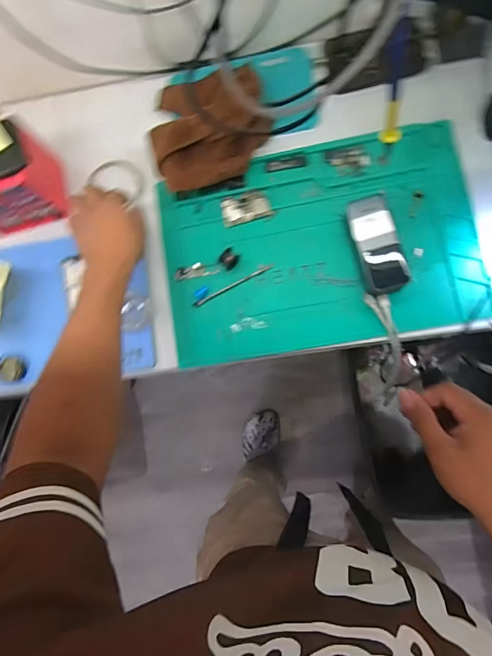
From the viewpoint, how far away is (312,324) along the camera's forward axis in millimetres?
585

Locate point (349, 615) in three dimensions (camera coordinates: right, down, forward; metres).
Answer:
(0.067, 0.185, 0.262)

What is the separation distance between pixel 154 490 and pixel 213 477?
198 mm

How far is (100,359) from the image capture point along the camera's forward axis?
1.344 ft

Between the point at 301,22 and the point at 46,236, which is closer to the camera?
the point at 301,22

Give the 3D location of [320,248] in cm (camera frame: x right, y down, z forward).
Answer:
(10.9, -11.5, 59.2)

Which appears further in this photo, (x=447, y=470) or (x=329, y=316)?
(x=329, y=316)

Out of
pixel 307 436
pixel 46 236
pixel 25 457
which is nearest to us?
pixel 25 457

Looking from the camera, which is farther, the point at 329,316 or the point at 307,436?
the point at 307,436

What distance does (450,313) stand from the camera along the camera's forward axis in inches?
22.13

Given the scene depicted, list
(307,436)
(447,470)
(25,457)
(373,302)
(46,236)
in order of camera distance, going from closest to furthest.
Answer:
(25,457), (447,470), (373,302), (46,236), (307,436)

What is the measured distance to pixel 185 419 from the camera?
4.516 ft

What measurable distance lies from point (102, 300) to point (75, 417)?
14.0cm

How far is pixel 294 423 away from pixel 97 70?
109.3 centimetres

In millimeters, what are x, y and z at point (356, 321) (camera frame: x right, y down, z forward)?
(156, -9, 573)

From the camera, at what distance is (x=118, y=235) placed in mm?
495

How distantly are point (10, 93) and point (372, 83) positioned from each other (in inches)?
25.83

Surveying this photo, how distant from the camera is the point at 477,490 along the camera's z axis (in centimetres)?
35.6

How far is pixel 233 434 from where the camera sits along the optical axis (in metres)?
1.391

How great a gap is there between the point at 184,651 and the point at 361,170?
592 millimetres

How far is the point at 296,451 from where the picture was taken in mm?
1336

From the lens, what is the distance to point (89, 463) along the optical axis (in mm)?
341

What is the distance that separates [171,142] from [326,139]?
23.0 centimetres
